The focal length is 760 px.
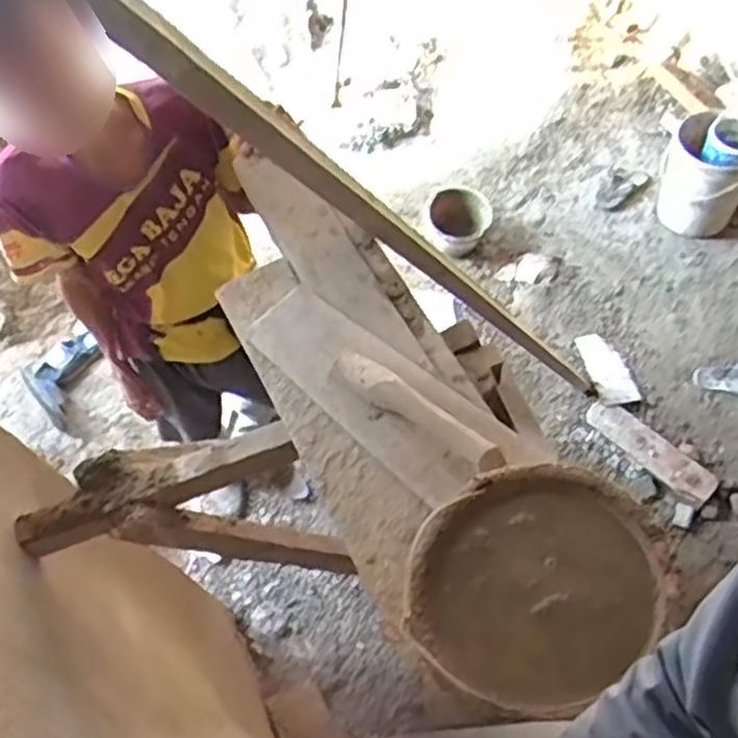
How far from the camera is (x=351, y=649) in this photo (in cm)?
241.4

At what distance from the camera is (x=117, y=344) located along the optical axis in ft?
5.83

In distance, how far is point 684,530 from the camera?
101.72 inches

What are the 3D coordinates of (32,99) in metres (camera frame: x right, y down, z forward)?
(-0.515, -0.412, 1.189)

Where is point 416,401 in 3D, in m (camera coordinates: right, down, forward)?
(0.059, 0.041, 0.938)

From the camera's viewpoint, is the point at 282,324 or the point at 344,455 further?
the point at 282,324

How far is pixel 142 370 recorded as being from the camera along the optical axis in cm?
185.6

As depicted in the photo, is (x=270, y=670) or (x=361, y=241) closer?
(x=361, y=241)

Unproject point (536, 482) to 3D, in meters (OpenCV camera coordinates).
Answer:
(0.171, 0.116, 0.765)

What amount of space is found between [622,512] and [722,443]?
220.1 cm

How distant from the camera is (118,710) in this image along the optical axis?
1.15 m

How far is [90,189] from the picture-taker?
137.0 cm

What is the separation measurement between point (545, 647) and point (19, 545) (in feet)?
2.37

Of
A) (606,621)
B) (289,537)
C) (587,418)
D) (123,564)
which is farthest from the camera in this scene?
(587,418)

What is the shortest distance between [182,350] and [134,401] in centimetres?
31.1

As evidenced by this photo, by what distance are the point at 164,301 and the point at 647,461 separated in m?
1.79

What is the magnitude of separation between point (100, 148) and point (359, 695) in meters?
1.82

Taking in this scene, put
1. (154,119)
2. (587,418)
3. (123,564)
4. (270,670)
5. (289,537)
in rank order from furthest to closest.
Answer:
1. (587,418)
2. (270,670)
3. (123,564)
4. (154,119)
5. (289,537)

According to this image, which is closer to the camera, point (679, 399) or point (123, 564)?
point (123, 564)

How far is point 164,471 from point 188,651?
843mm

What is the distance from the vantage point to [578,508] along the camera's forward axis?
0.76 m

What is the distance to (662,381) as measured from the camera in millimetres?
2769

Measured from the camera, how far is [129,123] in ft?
4.42
